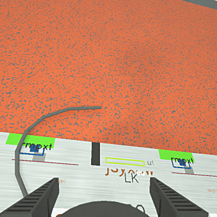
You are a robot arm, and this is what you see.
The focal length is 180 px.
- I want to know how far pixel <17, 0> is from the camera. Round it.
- Around 17 in.
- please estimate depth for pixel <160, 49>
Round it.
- Around 18 in.
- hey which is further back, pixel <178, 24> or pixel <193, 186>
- Pixel <178, 24>.
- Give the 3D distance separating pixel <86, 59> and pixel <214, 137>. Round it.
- Around 11 in.
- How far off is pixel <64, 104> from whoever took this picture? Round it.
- Around 11 in.
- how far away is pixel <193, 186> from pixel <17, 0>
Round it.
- Around 21 in.
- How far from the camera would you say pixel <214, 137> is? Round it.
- Around 12 in.
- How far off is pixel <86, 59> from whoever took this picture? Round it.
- Around 14 in.
